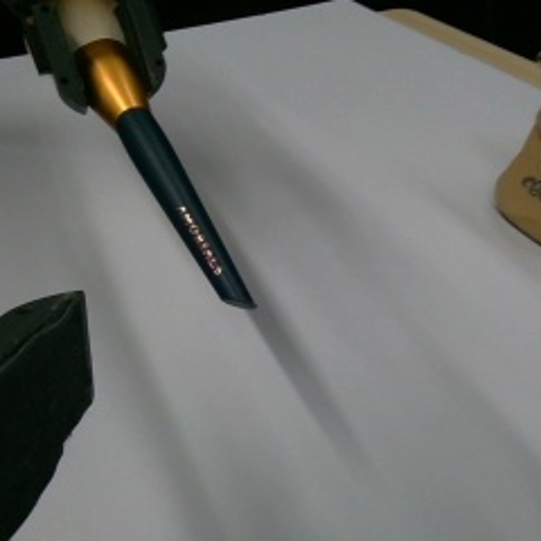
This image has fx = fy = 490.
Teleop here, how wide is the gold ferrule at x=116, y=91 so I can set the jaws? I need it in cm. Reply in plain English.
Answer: A gripper closing on the gold ferrule at x=116, y=91 needs an opening of about 2.0 centimeters.
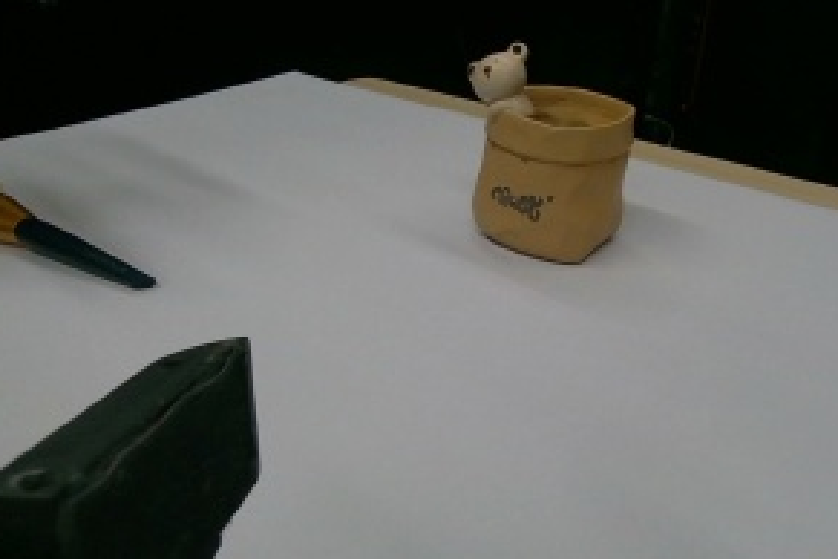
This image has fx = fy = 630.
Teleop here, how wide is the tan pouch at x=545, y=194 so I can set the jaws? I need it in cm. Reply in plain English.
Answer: A gripper closing on the tan pouch at x=545, y=194 needs an opening of about 7.6 centimeters.
